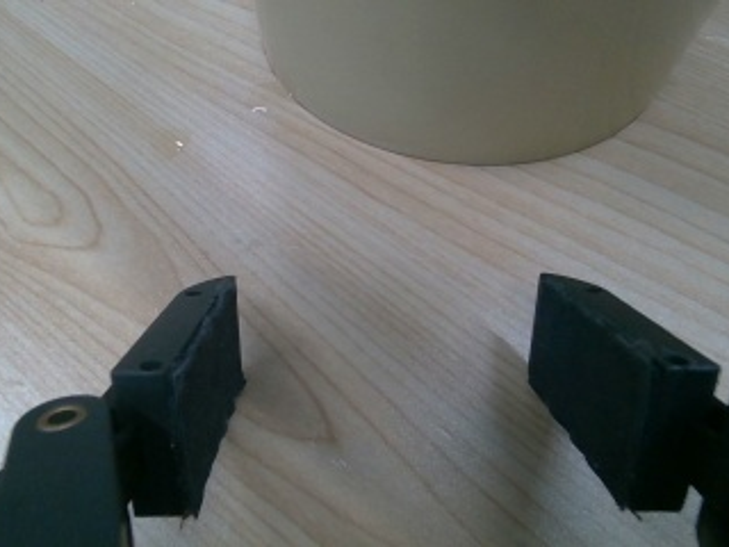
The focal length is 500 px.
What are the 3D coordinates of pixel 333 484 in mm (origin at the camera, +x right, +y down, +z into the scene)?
(-6, 41, 96)

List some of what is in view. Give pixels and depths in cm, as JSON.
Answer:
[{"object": "cream pot", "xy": [481, 69], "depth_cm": 11.3}]

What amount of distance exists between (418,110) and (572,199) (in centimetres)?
4.7

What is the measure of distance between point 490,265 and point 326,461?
6.0 cm

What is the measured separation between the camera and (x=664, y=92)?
156 mm

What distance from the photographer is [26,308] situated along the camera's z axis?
0.112 m

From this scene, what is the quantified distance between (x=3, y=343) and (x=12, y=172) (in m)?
0.054

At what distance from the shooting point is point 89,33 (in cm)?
16.6

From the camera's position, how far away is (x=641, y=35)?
0.114 m

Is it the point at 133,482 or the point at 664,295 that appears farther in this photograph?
the point at 664,295

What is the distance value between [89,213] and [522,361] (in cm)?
11.4

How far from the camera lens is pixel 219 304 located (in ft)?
0.259

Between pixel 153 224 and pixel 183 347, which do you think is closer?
pixel 183 347

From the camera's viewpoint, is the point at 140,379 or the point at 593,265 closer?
the point at 140,379

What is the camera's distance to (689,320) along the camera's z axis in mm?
116

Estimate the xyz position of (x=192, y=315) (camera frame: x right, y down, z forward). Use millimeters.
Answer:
(-26, 6, 75)

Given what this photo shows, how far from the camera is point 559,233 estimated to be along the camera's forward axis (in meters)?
0.127

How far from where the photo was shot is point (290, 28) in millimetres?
130
